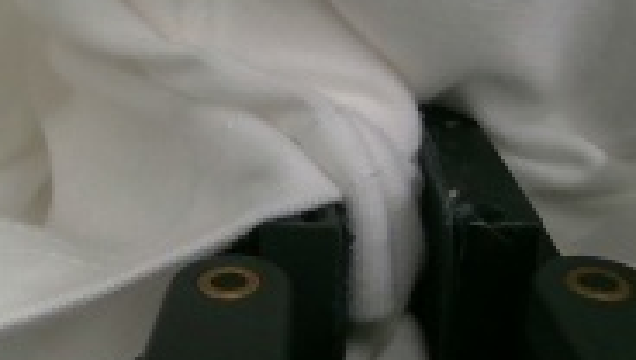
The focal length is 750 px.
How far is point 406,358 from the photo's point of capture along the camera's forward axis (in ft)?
0.29

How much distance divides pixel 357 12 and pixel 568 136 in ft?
0.12

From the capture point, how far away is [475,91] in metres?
0.10

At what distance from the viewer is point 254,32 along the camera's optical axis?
0.09m

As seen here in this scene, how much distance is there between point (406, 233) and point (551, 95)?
0.097 ft

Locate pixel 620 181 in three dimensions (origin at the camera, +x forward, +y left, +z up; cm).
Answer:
(11.3, -4.5, 0.0)

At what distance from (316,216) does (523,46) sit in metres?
0.04

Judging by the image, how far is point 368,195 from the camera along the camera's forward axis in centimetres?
8.7

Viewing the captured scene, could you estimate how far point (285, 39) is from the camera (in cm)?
9.1

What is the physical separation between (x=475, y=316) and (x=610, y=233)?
4.4 cm

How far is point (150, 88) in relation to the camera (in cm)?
9.1

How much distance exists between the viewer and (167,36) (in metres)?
0.09

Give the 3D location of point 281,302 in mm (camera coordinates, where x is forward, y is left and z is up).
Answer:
(71, 3, -11)

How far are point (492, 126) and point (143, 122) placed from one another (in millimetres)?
46

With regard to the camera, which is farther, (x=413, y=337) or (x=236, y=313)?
(x=413, y=337)

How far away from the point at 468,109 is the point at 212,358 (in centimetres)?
5.4

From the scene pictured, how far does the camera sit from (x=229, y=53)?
0.09 m

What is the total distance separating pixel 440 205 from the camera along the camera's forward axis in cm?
8.5

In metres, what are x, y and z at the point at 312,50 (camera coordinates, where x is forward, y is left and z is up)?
(0.091, 0.001, 0.016)
